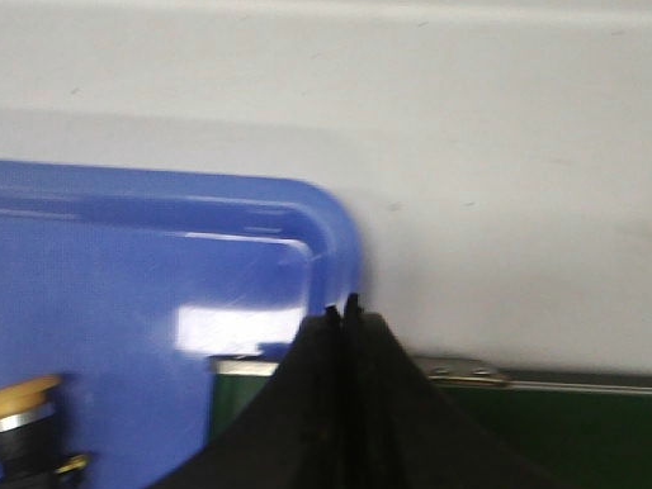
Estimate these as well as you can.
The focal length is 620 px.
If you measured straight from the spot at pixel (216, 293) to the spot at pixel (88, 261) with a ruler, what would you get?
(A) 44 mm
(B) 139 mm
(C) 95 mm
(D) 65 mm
(D) 65 mm
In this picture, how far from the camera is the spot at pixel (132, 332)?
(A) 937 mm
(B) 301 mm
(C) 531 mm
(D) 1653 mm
(B) 301 mm
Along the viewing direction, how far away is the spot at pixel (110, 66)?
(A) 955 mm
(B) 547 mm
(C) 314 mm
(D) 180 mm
(C) 314 mm
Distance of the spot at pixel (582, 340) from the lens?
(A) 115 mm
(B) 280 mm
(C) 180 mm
(B) 280 mm
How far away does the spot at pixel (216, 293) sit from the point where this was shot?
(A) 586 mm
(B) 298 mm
(B) 298 mm
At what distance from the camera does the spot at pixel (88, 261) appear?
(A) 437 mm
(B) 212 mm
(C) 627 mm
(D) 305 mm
(D) 305 mm
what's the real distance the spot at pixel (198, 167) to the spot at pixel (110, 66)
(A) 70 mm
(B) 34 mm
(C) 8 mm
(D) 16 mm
(A) 70 mm
